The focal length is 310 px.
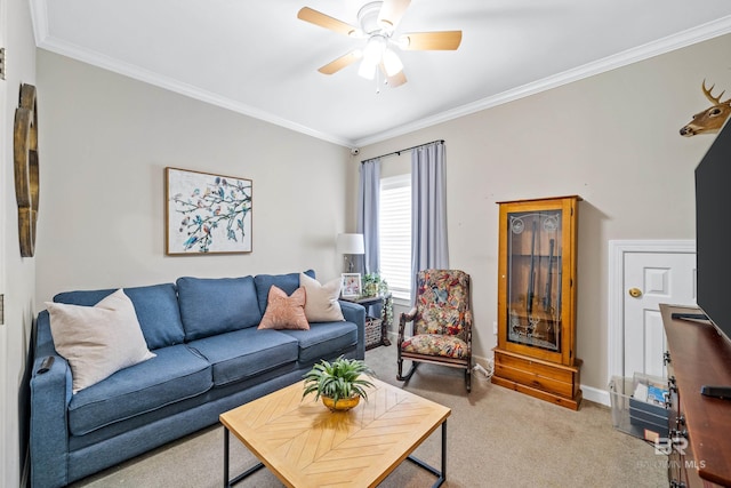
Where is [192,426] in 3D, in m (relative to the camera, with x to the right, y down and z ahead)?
(-1.13, 1.19, 2.03)

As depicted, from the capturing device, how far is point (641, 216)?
2.35 m

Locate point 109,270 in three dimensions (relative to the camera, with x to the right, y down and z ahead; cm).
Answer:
(-206, 21, 250)

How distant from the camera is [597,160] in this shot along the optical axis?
2527mm

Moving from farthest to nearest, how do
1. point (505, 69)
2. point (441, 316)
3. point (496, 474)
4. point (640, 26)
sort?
1. point (441, 316)
2. point (505, 69)
3. point (640, 26)
4. point (496, 474)

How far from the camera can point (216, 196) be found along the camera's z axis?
3068 mm

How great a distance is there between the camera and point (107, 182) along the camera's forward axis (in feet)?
8.16

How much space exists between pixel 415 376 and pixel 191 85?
343 centimetres

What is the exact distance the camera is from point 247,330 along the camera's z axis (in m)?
2.78

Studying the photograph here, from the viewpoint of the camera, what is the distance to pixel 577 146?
8.61 feet

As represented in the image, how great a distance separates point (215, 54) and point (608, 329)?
3.76 m

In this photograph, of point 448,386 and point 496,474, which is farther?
point 448,386

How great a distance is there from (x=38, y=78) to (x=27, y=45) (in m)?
0.52

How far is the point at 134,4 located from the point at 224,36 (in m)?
0.51

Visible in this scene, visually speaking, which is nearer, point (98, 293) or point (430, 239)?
point (98, 293)

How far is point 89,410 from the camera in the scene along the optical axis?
1.63 m

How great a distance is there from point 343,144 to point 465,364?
3160 mm

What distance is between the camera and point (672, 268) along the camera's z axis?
7.29ft

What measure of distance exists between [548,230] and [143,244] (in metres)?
3.46

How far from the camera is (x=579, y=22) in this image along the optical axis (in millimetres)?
2021

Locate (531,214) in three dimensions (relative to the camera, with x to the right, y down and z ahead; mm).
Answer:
(1451, -259, 2719)

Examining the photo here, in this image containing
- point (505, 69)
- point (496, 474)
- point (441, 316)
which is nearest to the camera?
point (496, 474)

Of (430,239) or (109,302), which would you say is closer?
(109,302)
